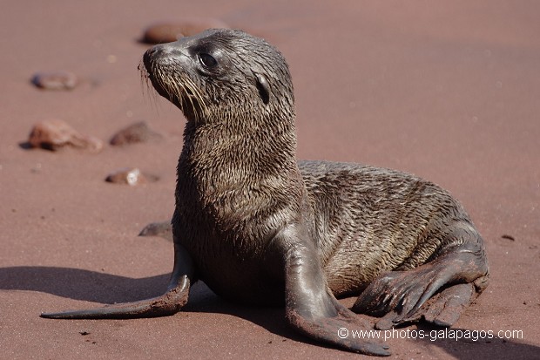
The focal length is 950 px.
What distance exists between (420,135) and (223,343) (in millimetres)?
6737

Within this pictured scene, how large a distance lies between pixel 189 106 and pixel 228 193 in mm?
579

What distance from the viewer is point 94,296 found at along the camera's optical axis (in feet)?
20.9

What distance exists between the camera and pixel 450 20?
54.0 feet

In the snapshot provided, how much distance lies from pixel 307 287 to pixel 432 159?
554cm

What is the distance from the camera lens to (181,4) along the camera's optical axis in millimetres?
17641

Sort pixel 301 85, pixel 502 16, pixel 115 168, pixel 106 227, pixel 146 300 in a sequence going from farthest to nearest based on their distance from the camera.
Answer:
pixel 502 16 → pixel 301 85 → pixel 115 168 → pixel 106 227 → pixel 146 300

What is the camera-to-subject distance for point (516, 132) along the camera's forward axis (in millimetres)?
11633

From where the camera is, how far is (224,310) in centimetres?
596

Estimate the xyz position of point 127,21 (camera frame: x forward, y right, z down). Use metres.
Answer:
(16.95, -2.54, -2.82)

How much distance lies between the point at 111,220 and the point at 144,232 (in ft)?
2.07

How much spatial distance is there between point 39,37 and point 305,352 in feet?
40.2

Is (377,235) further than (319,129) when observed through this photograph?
No

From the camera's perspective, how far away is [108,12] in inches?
693

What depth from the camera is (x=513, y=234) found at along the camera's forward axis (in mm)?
8195

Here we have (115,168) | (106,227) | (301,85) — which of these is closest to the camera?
(106,227)

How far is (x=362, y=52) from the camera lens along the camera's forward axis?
48.5ft

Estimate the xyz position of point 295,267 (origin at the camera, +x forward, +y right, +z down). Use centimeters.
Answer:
(559, 15, 51)

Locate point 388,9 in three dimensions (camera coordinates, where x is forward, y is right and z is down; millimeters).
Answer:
(16906, 2111, -3032)

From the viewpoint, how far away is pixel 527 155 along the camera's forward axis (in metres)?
10.8

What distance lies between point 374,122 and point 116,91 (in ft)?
12.6

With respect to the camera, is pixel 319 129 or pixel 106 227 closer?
pixel 106 227

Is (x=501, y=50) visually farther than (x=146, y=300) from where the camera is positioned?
Yes
